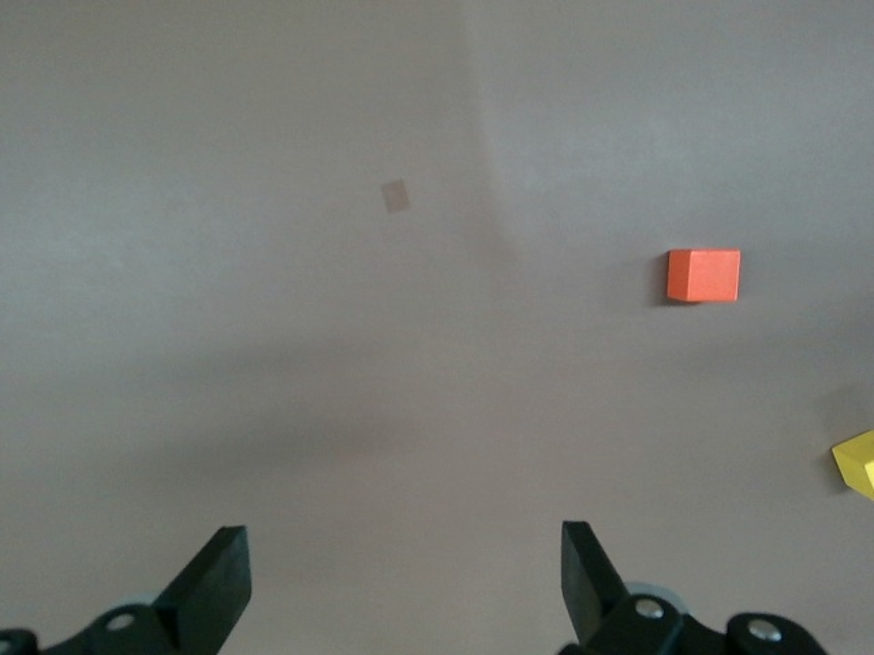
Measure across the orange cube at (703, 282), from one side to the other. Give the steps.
Physical size ~ 5.0 cm
Opposite edges: (703, 249), (703, 302)
Size in the image = 302 - 249 = 53 px
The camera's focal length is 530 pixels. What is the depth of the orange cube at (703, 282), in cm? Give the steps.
Distance = focal length * physical size / size in the image = 530 * 5.0 / 53 = 50.0 cm
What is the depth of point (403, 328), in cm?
55.7
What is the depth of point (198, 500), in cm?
58.7
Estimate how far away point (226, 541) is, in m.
0.14
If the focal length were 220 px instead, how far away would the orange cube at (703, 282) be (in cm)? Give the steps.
Distance = focal length * physical size / size in the image = 220 * 5.0 / 53 = 20.8 cm
